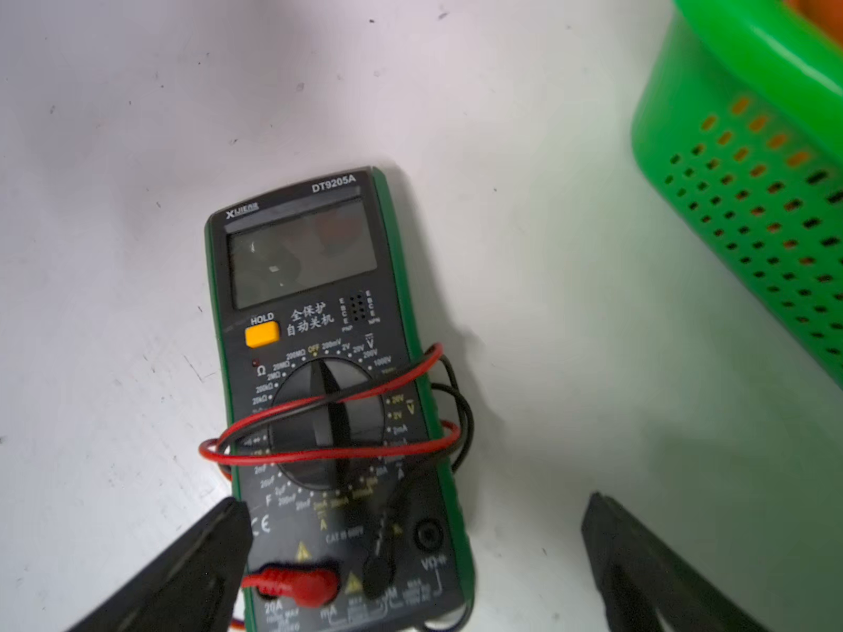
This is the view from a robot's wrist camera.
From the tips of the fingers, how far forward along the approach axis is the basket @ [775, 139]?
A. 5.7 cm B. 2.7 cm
A
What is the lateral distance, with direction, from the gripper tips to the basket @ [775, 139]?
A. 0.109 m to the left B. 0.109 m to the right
B
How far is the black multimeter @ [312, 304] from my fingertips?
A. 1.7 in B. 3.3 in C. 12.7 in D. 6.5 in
B
